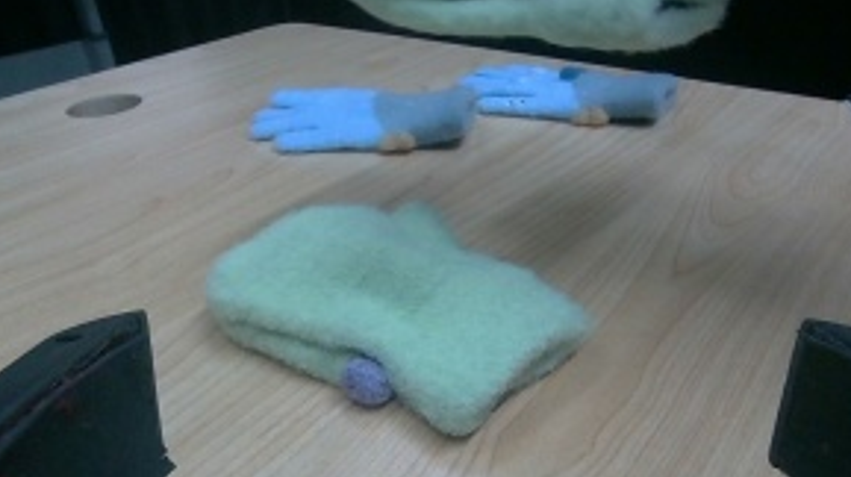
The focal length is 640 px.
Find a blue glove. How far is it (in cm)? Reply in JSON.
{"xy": [334, 119], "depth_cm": 36.3}
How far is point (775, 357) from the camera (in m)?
0.198
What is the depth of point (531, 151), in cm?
33.7
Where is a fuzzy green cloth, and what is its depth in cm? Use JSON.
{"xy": [351, 281], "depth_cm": 19.9}
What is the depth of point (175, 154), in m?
0.356
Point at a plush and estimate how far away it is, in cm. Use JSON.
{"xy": [602, 7], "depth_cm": 17.8}
